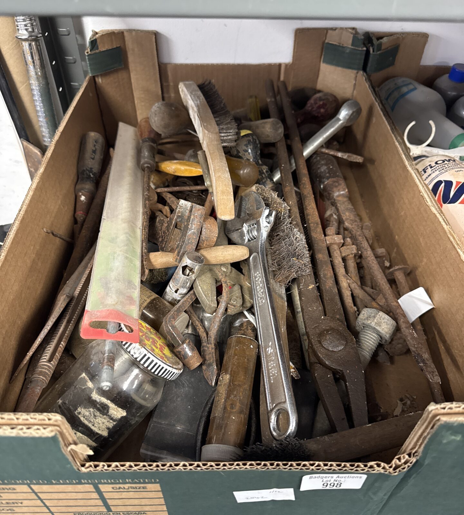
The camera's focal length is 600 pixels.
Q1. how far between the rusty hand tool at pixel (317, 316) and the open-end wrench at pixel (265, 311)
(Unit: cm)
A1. ~6.0 cm

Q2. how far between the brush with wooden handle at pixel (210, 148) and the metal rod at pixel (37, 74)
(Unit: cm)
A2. ~26.7 cm

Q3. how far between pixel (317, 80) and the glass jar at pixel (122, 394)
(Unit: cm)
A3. ~55.8 cm

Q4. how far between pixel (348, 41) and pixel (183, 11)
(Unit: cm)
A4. ~49.5 cm

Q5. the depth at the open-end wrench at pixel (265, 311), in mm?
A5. ~597 mm

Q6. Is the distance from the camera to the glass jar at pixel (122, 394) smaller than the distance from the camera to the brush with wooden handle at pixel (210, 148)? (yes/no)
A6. yes

